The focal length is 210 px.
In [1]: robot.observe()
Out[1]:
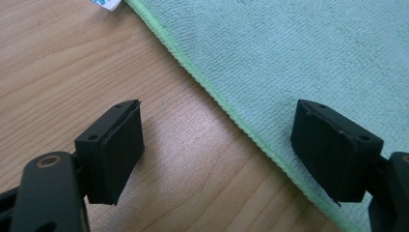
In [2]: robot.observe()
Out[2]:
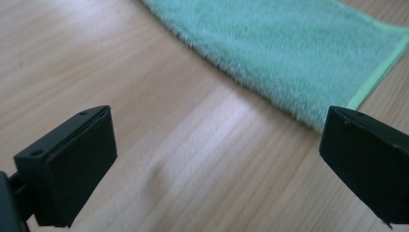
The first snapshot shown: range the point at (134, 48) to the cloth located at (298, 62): 0.09 m
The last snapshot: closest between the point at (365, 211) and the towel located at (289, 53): the point at (365, 211)
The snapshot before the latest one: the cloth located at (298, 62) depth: 0.11 m
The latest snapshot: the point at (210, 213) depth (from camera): 0.12 m
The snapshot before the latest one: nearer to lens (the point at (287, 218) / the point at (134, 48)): the point at (287, 218)
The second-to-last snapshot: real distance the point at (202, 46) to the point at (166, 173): 0.07 m
